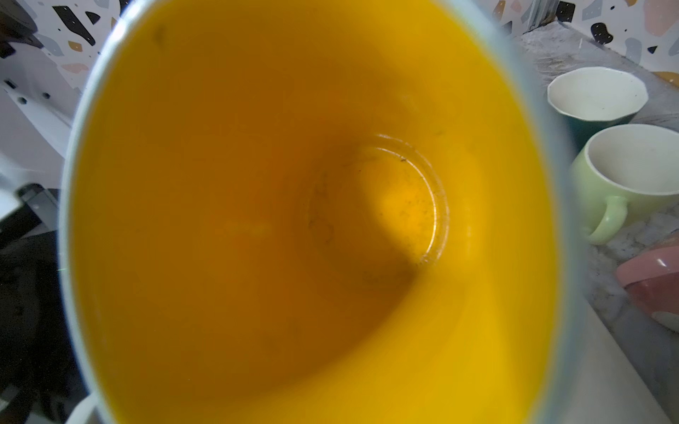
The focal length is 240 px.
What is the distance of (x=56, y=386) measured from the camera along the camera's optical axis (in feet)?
0.366

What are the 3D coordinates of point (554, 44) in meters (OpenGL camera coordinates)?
(0.435, 0.305, -0.470)

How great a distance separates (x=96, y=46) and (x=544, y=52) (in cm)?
87.7

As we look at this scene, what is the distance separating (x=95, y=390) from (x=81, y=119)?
0.057 metres

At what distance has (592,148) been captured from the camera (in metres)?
0.255

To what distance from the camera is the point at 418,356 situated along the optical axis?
74 millimetres

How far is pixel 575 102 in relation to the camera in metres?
0.305

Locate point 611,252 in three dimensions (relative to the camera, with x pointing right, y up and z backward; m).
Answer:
(0.331, -0.047, -0.284)

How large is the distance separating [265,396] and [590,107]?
446 millimetres

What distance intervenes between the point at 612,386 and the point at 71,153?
1.350ft

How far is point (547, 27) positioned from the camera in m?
0.497

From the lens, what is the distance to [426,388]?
67 millimetres

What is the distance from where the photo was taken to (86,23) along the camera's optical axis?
0.437 meters

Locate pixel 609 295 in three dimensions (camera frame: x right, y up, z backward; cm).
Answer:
(30.7, -9.0, -26.6)

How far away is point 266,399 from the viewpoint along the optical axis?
2.67 inches

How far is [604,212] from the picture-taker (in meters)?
0.245
